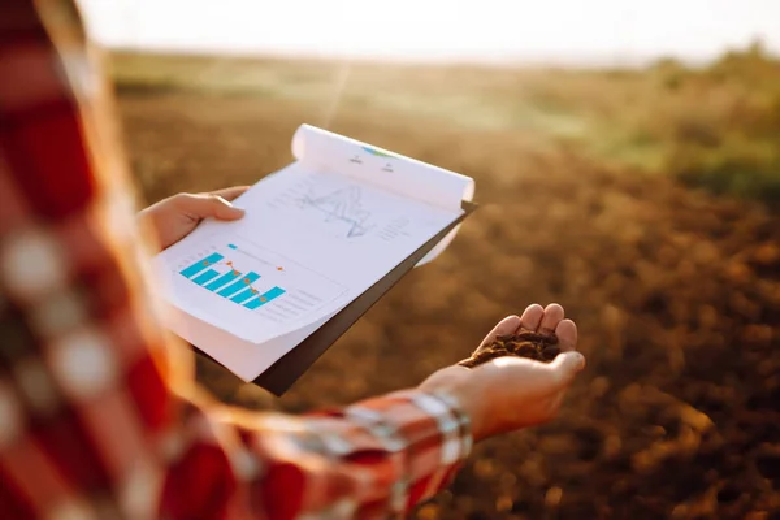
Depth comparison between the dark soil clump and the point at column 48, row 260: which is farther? dark soil clump
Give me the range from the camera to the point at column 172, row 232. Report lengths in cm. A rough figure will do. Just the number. 106
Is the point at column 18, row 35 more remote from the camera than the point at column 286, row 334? no
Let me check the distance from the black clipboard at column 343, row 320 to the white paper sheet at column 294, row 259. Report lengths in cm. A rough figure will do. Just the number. 11
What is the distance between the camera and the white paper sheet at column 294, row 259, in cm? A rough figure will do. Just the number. 103
